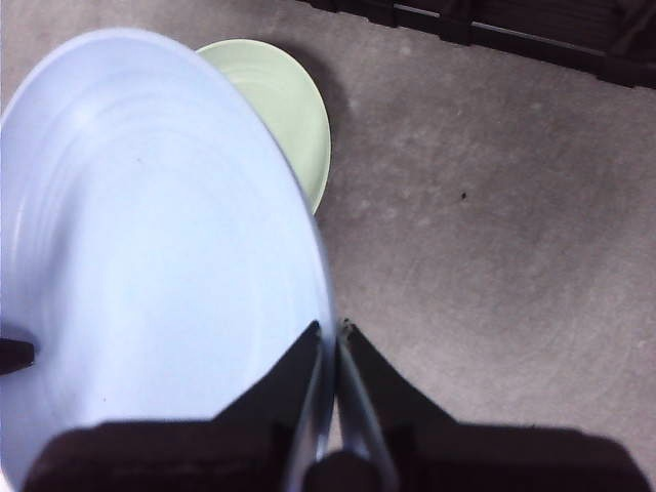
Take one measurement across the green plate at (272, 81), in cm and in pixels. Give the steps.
Real size ≈ 13.6 cm
Opposite edges: (236, 39), (328, 167)
Apparent size = √((328 - 236)² + (167 - 39)²) = 158 px
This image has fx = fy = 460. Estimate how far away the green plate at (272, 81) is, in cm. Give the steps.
Depth = focal length · real size / apparent size = 460 · 13.6 / 158 = 39.6 cm
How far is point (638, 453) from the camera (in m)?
0.29
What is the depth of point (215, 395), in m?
0.17
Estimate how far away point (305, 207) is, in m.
0.13
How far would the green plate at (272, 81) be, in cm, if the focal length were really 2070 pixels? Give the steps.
Depth = focal length · real size / apparent size = 2070 · 13.6 / 158 = 178.2 cm
